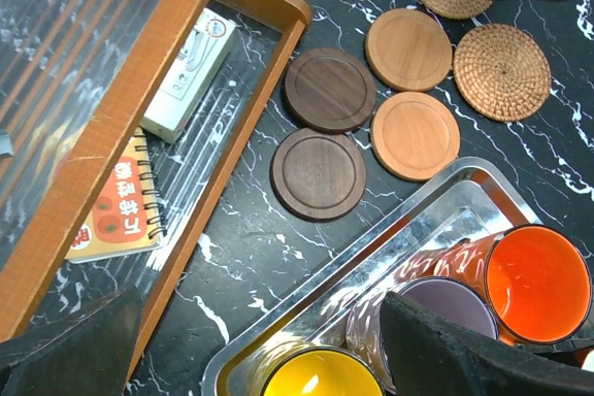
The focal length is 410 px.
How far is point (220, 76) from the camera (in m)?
0.380
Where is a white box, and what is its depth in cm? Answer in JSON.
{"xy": [189, 77], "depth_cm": 33.1}
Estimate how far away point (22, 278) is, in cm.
18.5
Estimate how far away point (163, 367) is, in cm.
33.7
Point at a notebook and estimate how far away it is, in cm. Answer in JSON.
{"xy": [124, 222], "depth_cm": 33.4}
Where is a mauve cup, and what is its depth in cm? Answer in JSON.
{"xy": [446, 296], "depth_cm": 29.6}
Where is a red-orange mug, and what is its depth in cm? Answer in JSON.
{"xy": [530, 273], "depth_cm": 34.0}
